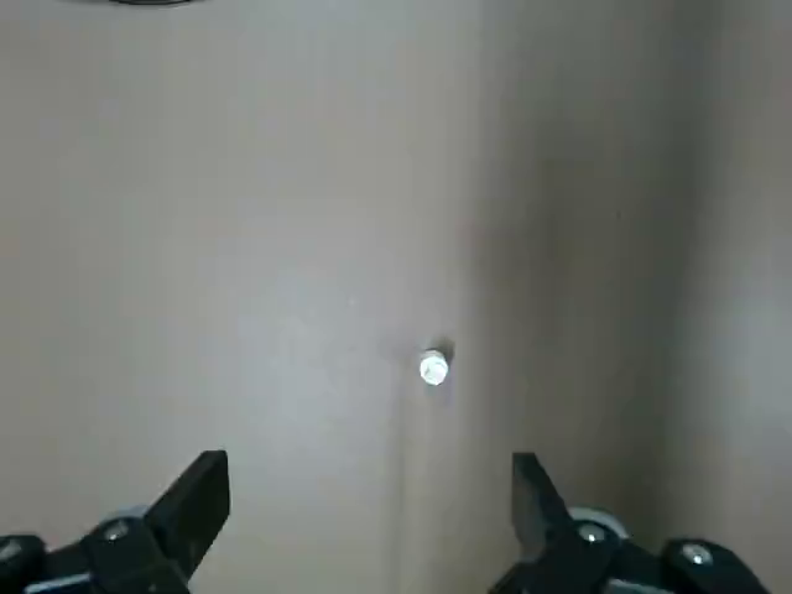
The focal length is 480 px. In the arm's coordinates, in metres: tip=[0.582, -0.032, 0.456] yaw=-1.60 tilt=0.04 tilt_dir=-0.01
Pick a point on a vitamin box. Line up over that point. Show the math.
Vitamin box: pixel (433, 366)
Spot straight below the gripper: (398, 313)
Error right in the picture ≈ 0.043 m
Error up in the picture ≈ -0.059 m
Picture right, in the arm's axes = (cos(yaw), sin(yaw)) = (cos(-1.60), sin(-1.60)) = (-0.029, -1.000)
Picture up, in the arm's axes = (-sin(yaw), cos(yaw)) = (1.000, -0.029)
Move = error right × picture right + error up × picture up = 0.043 × (-0.029, -1.000) + (-0.059) × (1.000, -0.029) = (-0.060, -0.041) m
New position = tip + move = (0.582, -0.032) + (-0.060, -0.041) = (0.522, -0.073) m
Length of the move = √((-0.060)² + (-0.041)²) = 0.073 m
Already lined up (within 0.02 m)? 0.073 ≥ 0.02, so no
